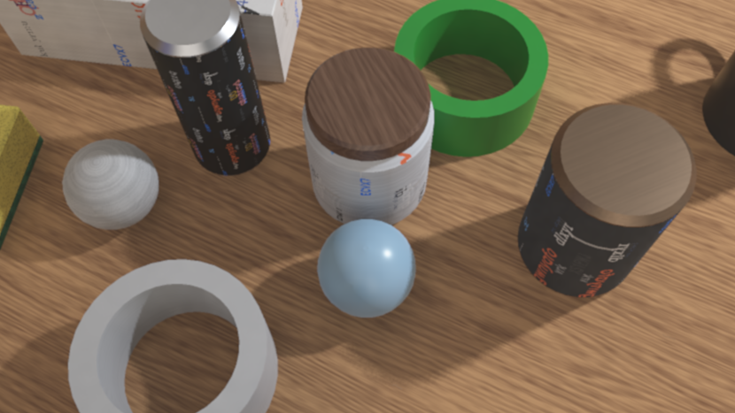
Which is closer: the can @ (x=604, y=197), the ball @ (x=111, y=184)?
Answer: can
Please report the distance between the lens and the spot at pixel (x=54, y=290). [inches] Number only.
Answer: 18.1
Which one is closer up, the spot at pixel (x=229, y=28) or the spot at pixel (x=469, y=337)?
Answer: spot at pixel (x=229, y=28)
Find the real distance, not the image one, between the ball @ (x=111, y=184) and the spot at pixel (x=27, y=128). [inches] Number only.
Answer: 3.9
